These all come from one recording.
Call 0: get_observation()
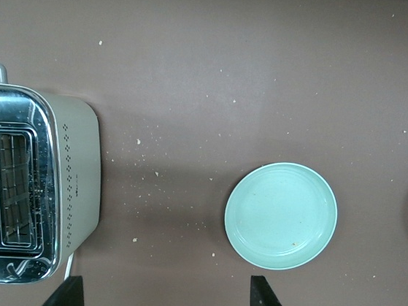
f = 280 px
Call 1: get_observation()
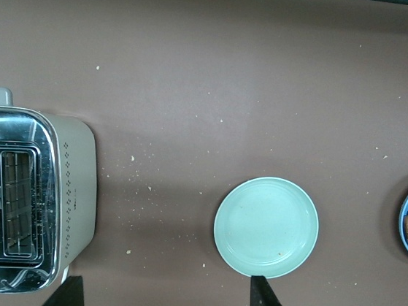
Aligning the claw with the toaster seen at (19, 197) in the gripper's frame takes 211 mm to the left and 13 mm up.
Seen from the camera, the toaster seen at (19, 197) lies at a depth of 374 mm.
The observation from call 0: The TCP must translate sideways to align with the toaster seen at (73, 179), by 141 mm to the left.
